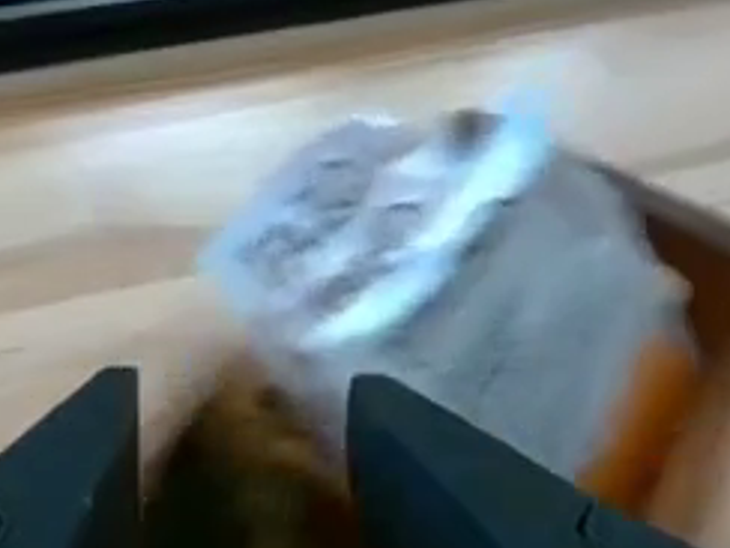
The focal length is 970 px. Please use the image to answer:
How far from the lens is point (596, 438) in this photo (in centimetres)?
17.6

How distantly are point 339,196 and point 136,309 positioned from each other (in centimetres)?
8.2

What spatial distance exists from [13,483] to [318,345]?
7.4cm

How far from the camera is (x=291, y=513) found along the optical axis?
5.81 inches

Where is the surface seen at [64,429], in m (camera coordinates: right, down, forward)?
(-0.027, 0.014, 0.084)

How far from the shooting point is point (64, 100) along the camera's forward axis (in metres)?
0.284

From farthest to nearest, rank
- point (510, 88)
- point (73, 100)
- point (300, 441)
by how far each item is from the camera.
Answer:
point (510, 88)
point (73, 100)
point (300, 441)

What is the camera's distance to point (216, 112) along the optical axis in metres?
0.292

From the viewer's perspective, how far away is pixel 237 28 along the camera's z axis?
0.319 meters

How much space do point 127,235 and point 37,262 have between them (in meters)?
0.025

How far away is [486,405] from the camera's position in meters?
0.157

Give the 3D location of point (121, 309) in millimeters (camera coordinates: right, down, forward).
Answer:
(-61, 9, 235)

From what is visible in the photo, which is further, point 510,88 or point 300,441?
point 510,88

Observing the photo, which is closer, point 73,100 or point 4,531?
point 4,531

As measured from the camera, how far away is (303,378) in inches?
5.63

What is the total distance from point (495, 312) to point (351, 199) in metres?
0.035

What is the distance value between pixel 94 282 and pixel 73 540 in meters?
0.183

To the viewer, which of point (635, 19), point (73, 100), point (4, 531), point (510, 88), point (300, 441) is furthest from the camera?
point (635, 19)

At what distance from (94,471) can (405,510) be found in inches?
1.17

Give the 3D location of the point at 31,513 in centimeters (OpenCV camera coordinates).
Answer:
(-2.4, 1.7, 6.7)

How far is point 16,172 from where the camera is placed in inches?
10.28

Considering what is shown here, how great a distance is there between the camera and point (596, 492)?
0.174 metres

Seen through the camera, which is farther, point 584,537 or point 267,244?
point 267,244
